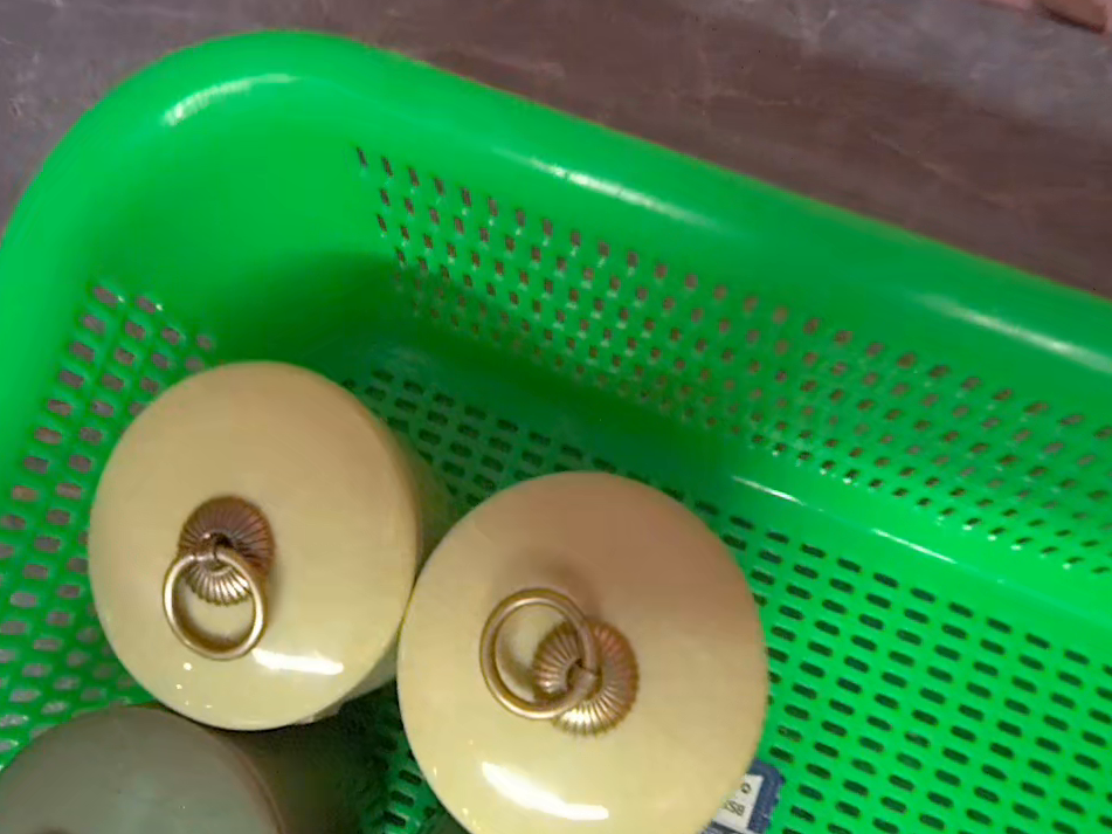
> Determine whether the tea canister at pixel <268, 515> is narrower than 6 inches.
Yep
